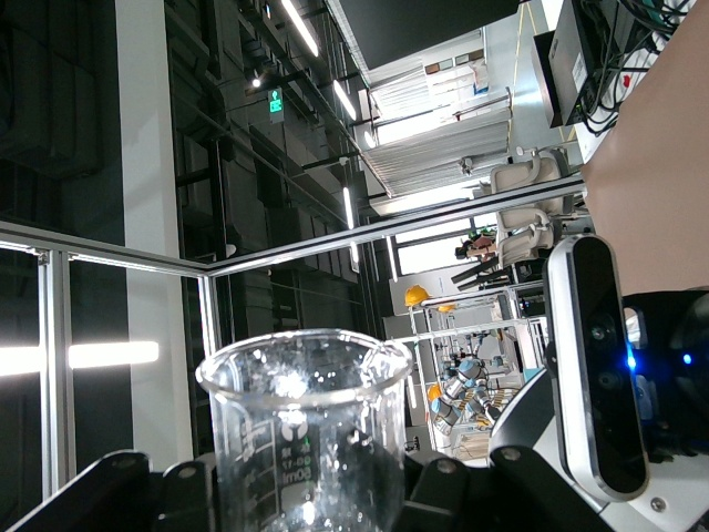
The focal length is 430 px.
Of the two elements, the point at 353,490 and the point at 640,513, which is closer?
the point at 353,490

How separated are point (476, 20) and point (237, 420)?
3.118 ft

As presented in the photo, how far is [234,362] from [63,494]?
0.045 metres

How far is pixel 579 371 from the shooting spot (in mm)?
209

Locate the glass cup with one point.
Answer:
[300,422]

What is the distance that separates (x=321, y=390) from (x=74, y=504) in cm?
6.4

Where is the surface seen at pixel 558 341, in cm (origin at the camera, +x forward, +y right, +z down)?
(23.0, 10.9, 4.0)

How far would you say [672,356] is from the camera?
0.739ft

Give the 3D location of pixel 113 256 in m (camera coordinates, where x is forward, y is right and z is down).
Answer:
(1.000, -0.572, -0.026)

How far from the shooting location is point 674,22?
58.2 cm

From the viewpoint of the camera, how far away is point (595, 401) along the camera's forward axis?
20.5cm

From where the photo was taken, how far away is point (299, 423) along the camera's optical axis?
9.0 centimetres

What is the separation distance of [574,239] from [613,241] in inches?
35.07

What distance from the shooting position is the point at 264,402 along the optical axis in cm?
9.0

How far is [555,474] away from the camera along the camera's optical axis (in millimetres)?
95

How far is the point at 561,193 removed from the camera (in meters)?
1.110

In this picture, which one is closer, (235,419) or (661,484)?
(235,419)

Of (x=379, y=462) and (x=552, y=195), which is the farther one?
(x=552, y=195)
